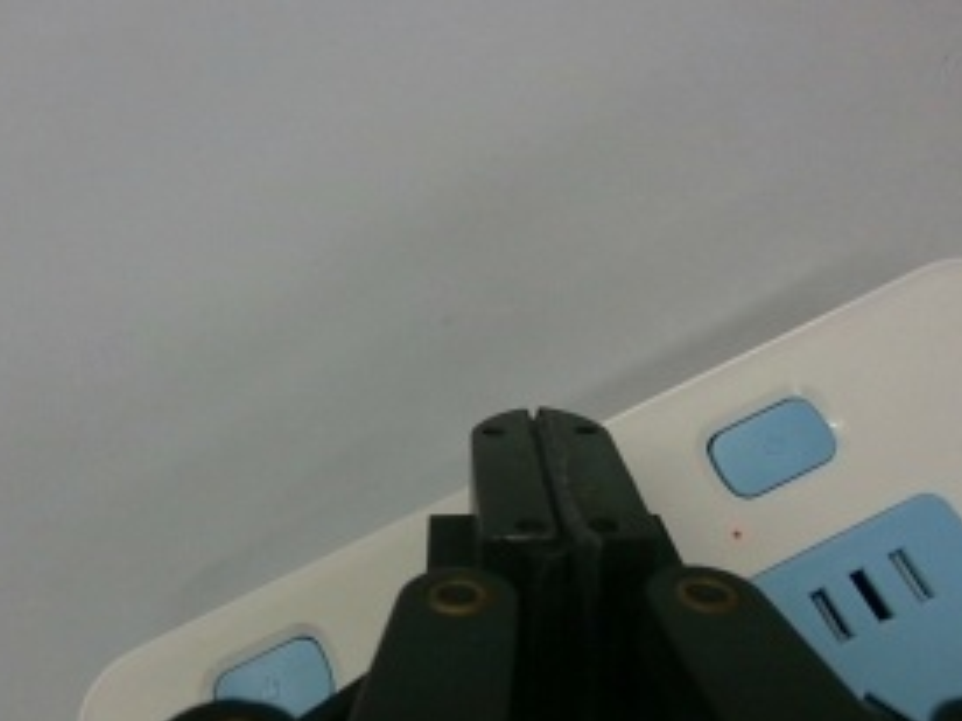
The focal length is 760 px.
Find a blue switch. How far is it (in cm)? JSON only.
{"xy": [778, 446], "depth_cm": 11.7}
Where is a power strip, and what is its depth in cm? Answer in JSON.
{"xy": [911, 463], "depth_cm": 11.3}
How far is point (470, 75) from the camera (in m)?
0.191
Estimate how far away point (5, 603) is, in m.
0.156
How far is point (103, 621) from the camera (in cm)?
15.2
